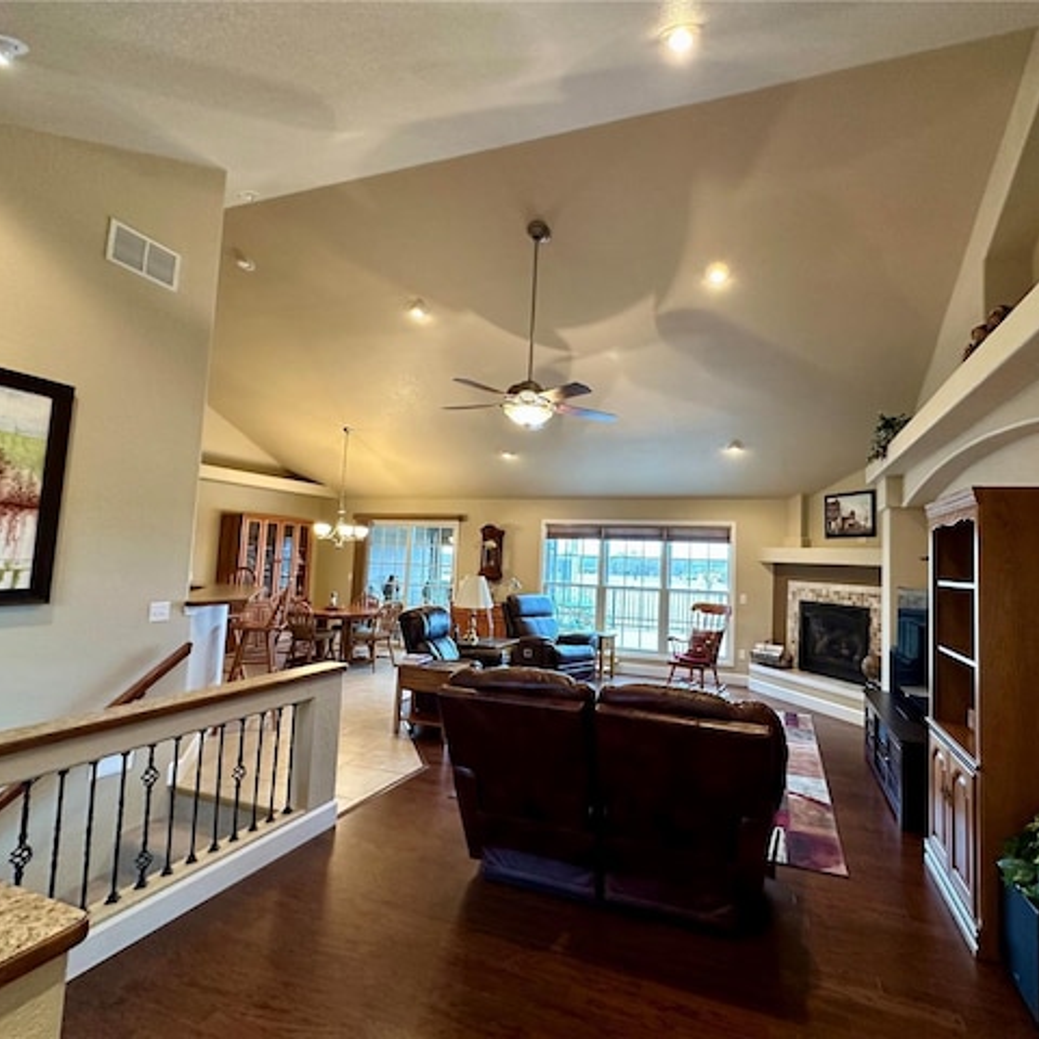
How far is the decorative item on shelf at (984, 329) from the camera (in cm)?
306.5
